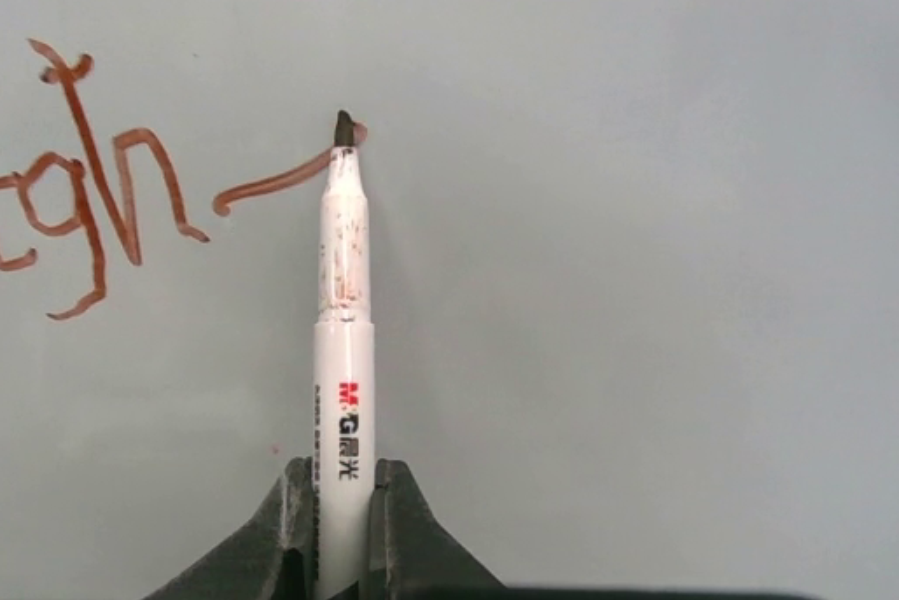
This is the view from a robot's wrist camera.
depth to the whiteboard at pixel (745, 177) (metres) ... 0.15
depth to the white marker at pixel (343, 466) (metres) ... 0.12
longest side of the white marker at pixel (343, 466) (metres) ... 0.08
